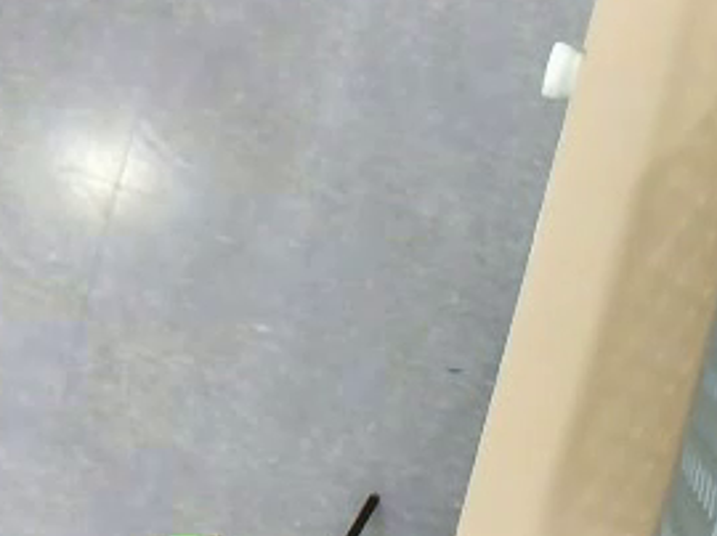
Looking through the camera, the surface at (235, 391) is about 4 feet away.
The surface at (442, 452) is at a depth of 4 feet.
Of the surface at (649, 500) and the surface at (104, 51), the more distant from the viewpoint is the surface at (104, 51).
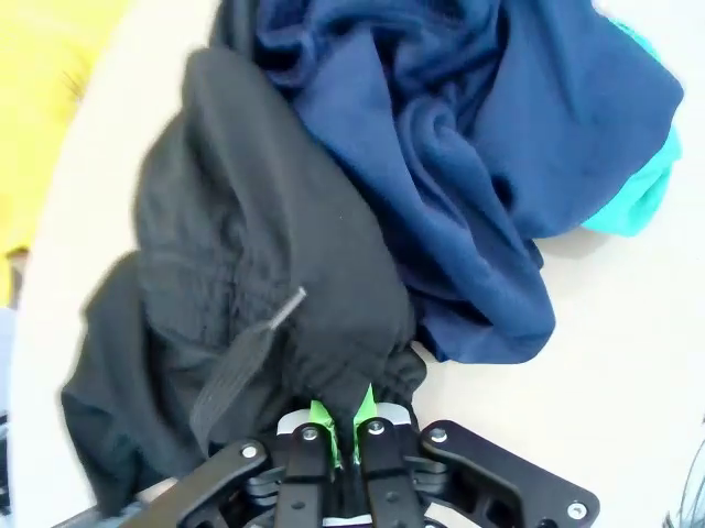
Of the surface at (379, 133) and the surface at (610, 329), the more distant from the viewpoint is the surface at (610, 329).
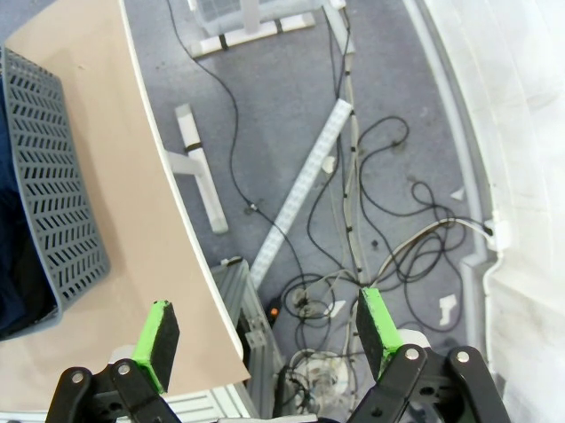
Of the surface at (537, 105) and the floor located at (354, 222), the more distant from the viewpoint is the floor located at (354, 222).
